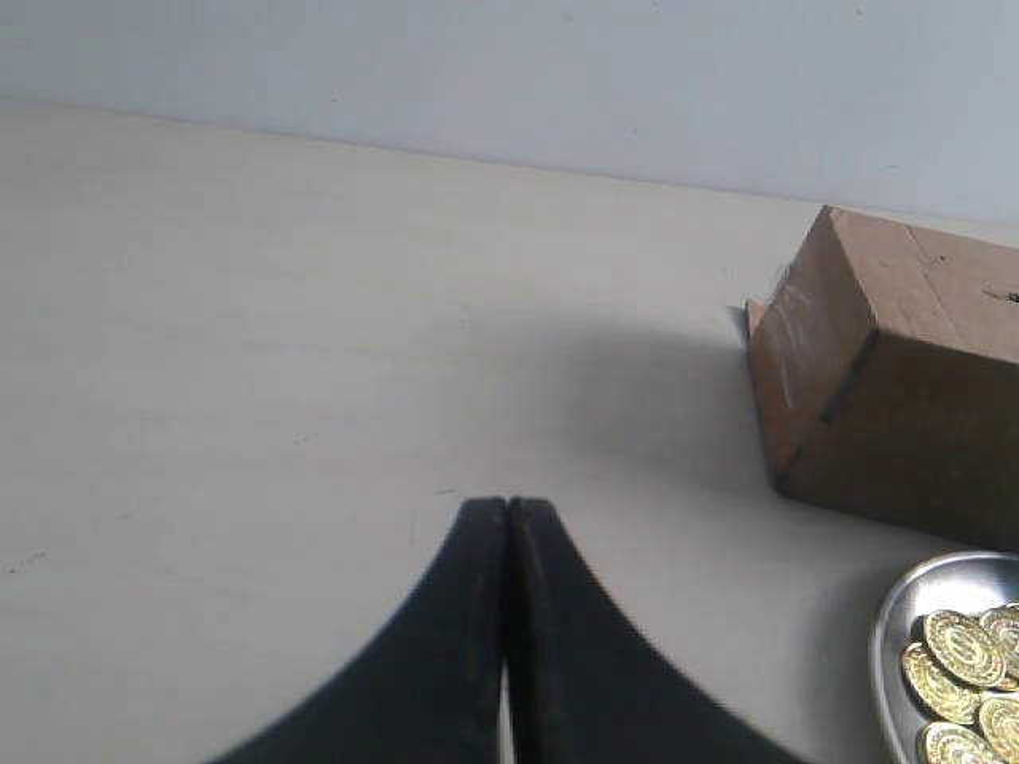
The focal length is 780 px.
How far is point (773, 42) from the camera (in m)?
0.65
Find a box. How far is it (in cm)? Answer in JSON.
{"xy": [886, 335], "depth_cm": 33.6}
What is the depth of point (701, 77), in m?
0.66
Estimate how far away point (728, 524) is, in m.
0.38
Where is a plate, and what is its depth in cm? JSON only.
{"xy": [967, 581], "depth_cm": 35.6}
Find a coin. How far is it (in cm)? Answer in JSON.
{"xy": [964, 648], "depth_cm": 32.7}
